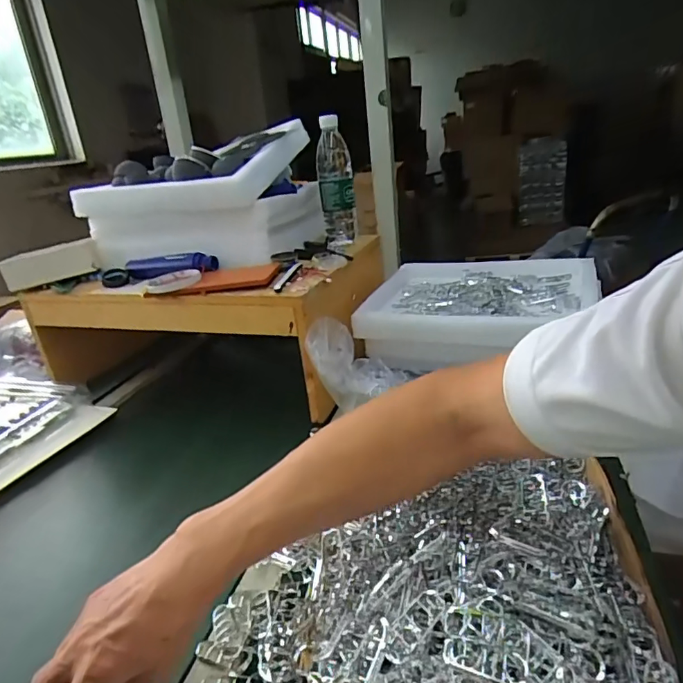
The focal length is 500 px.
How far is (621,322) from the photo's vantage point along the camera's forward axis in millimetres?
291

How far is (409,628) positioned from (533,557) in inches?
4.69

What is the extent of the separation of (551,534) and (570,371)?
0.606 feet

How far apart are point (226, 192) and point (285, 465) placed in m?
0.531

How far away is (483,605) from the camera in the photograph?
359 mm

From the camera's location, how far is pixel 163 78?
3.533 feet

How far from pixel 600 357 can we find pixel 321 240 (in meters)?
0.764

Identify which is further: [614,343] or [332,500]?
[332,500]

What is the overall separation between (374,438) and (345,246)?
610 millimetres

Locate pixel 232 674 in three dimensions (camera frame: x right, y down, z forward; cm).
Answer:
(-9.0, 27.6, 41.6)

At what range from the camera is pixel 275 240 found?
87.1 cm

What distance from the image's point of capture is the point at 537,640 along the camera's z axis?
13.29 inches

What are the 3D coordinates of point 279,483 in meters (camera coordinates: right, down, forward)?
(-0.049, 0.113, 0.399)

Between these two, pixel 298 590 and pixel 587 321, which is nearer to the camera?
pixel 587 321

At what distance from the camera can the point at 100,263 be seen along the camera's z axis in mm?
937

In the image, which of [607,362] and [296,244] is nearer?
[607,362]

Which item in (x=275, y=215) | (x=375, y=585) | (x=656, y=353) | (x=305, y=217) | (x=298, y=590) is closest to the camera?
(x=656, y=353)

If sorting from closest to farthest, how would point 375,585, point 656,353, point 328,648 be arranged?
1. point 656,353
2. point 328,648
3. point 375,585

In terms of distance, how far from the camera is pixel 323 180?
97.6cm

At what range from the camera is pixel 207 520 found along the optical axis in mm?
404

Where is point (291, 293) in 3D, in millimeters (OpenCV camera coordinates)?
(-71, -69, 715)

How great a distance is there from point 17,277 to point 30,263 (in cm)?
3.5

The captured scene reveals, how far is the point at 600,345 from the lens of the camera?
29.9 cm
